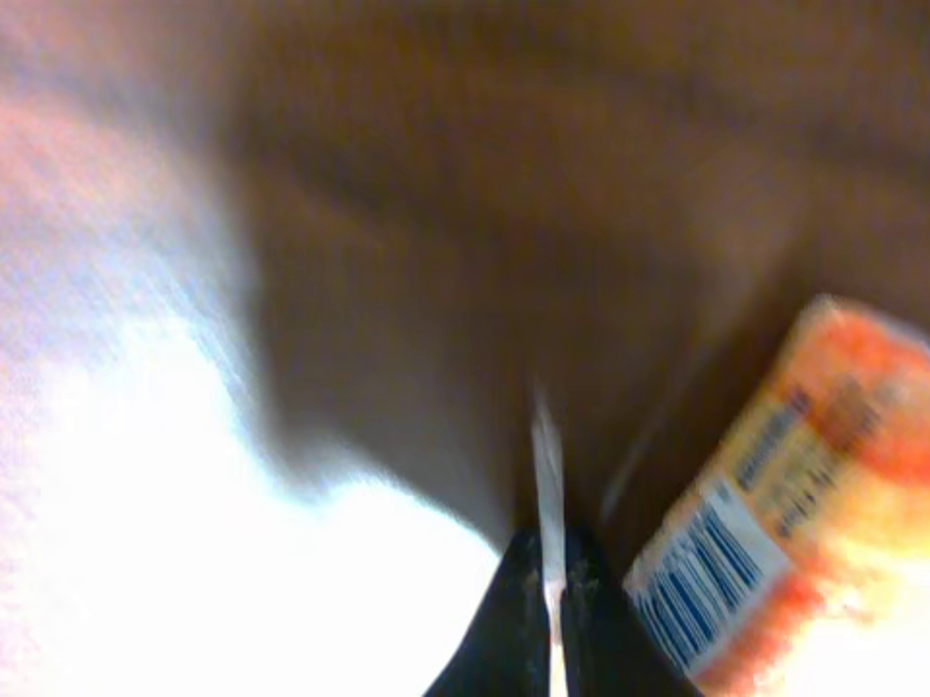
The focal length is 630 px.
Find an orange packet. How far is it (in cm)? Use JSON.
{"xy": [899, 550], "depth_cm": 7.5}
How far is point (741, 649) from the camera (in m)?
0.077
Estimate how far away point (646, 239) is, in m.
0.076
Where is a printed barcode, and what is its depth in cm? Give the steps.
Position in the image: (694, 599)
Opposite edges: (667, 546), (745, 613)
Size in the image = √((745 − 667)² + (613 − 546)²) = 103 px
Actual size ≈ 1.3 cm
Distance = focal length × actual size / size in the image = 630 × 1.3 / 103 = 8.0 cm
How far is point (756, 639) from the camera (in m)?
0.077
